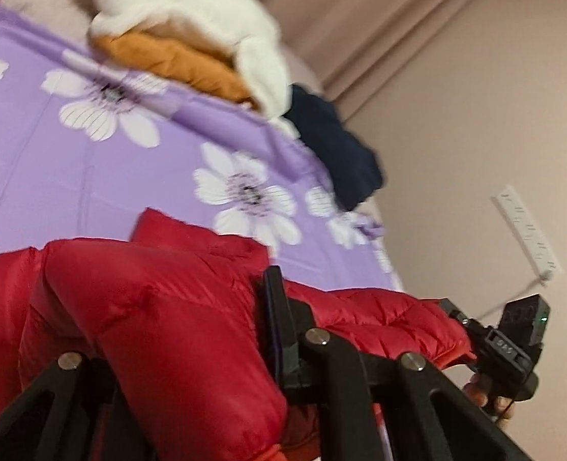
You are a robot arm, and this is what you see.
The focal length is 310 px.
Taking depth into account, the spot at pixel x=220, y=155 and the spot at pixel x=276, y=331 are 20 in apart.
The real-world distance between the spot at pixel x=378, y=47 and the spot at pixel x=150, y=317 is approximately 64 in.
The depth of the spot at pixel x=378, y=47 is 52 in.
The Euclidean distance from the spot at pixel x=135, y=414 to the spot at pixel x=121, y=50 measures 19 in.
